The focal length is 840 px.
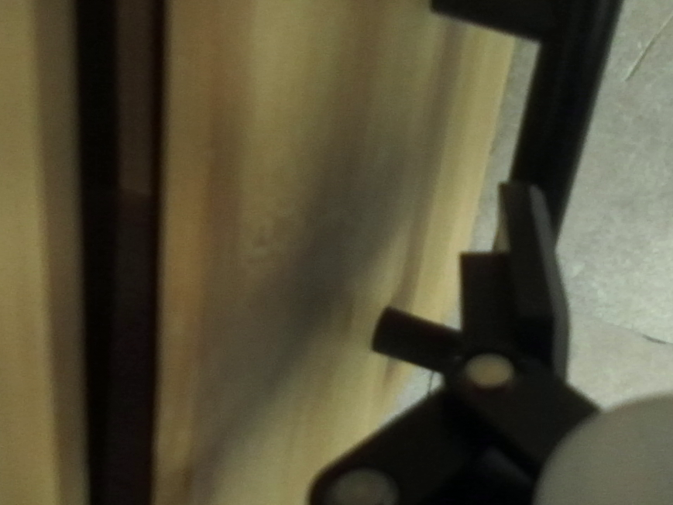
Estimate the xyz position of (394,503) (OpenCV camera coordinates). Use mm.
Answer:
(7, 28, 97)

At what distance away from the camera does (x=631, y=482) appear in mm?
72

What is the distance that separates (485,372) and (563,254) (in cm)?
15.2

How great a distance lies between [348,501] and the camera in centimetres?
9.7

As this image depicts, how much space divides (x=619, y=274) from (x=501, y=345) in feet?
0.484

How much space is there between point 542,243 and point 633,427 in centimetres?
5.1

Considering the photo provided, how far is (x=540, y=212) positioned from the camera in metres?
0.131

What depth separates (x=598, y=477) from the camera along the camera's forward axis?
0.241 feet

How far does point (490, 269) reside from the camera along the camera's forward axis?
13.2 centimetres

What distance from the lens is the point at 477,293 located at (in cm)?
12.7

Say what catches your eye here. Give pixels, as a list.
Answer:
- drawer (304, 131)
- black handle (580, 36)

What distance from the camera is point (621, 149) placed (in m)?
0.227

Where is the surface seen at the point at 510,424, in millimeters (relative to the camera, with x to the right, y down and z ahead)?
(20, 20, 97)

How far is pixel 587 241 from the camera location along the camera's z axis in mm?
243
